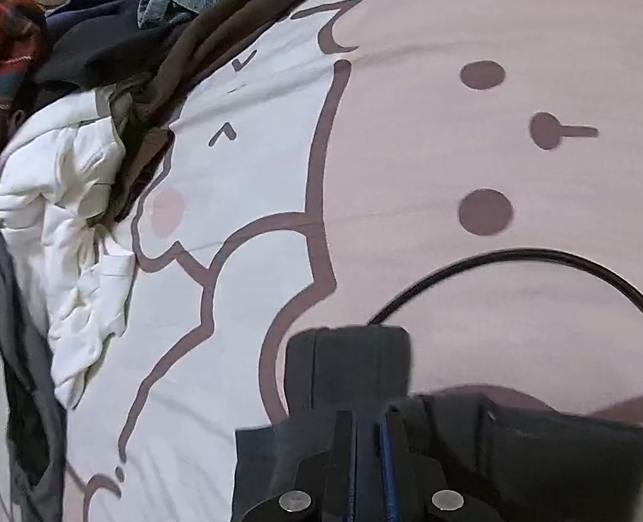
Can you tell how much farther the camera is from the surface at (228,20) than from the surface at (622,193), in inches? Leave out the unit. Answer: 6.5
Is the distance from the camera to the surface at (186,208) smaller than the distance from the camera to the surface at (372,19)? Answer: no
Guess how far the surface at (239,53) is from the lens. Give it in inches. Leave out the unit. Answer: 12.6
Give me the direct distance from the surface at (96,204) to the surface at (372,19). Give it in inches. Leave out the unit. Answer: 10.6
distance from camera to the surface at (96,204), in inches? Leave out the unit. Answer: 12.4
Distance of the surface at (141,277) from camera < 20 inches? Answer: yes
In the actual world, the surface at (228,20) is how far from the surface at (239,53), in inches? Leave out the unit. Answer: 1.3
